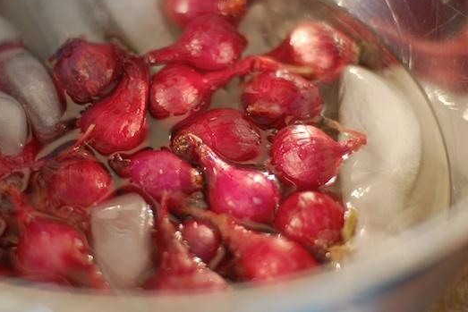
Query: The ice cube located at <380, 154>: how wide?
[A] 14 mm [B] 28 mm
Result: [B]
Query: Work out how far the red onion located at <259, 251> is from the ice cube located at <380, 154>.
[A] 38 mm [B] 113 mm [C] 66 mm [D] 22 mm
Result: [C]
